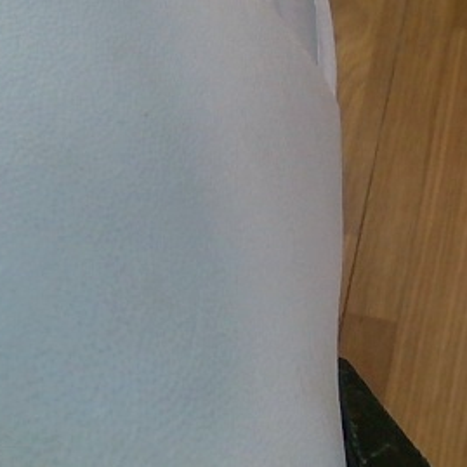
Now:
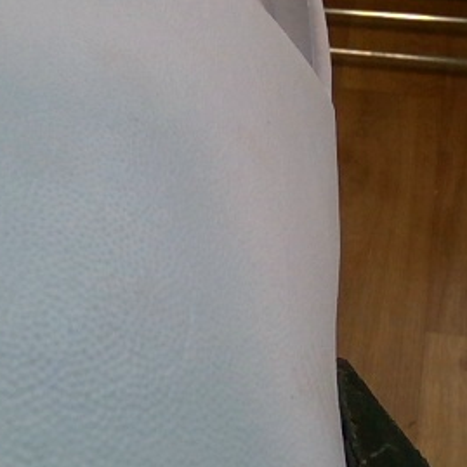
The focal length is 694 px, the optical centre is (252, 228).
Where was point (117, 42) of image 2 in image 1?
moved
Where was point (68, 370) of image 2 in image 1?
moved
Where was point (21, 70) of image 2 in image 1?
moved
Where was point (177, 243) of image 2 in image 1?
moved
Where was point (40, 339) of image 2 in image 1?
moved
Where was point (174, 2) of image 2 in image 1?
moved
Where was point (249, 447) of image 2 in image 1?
moved
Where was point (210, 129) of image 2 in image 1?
moved
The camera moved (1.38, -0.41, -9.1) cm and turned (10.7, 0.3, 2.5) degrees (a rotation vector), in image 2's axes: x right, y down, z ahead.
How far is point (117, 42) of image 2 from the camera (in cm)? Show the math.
Same point in image 1: it moved, so can't triangulate
Estimated depth: about 7.0 cm
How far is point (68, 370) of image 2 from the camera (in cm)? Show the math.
Same point in image 1: it moved, so can't triangulate
Estimated depth: about 5.7 cm
